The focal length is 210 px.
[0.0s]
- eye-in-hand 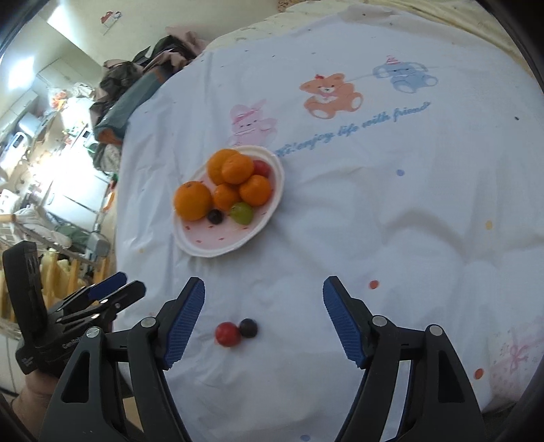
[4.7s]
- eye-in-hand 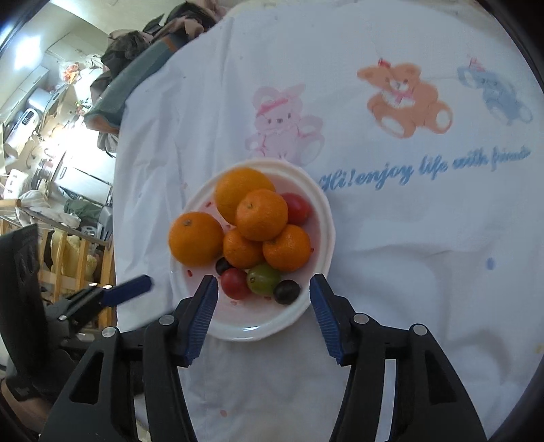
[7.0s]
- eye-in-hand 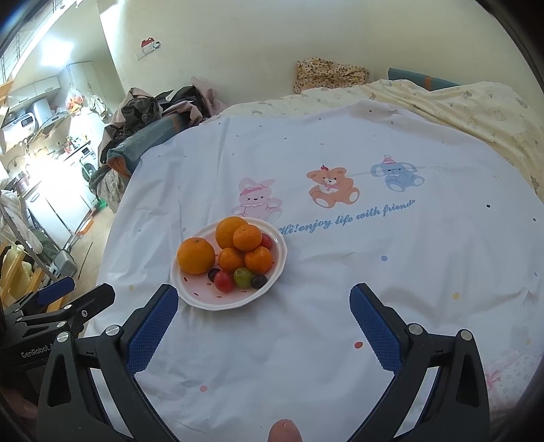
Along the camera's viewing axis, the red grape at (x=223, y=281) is 0.300 meters out.
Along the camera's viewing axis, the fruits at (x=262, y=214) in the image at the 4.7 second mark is 0.162 meters out.
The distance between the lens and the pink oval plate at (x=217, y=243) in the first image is 0.293 meters.
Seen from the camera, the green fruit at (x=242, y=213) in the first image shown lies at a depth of 0.275 meters.
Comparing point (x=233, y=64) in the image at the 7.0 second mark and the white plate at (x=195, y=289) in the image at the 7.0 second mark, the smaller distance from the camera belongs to the white plate at (x=195, y=289) in the image at the 7.0 second mark.
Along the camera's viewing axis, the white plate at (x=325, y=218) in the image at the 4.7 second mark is 0.176 meters out.
